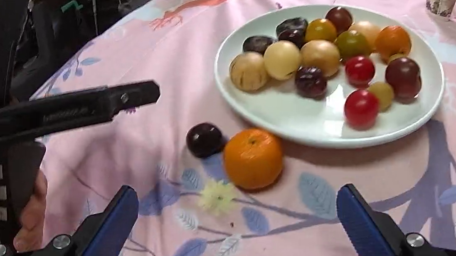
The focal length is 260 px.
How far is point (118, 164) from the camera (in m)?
0.24
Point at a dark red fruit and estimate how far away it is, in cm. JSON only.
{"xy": [358, 69], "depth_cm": 23.4}
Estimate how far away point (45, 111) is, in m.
0.11
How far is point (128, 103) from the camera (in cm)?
16.9
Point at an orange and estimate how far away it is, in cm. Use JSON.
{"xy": [252, 156], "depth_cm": 18.1}
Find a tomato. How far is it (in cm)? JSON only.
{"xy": [361, 107], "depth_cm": 19.7}
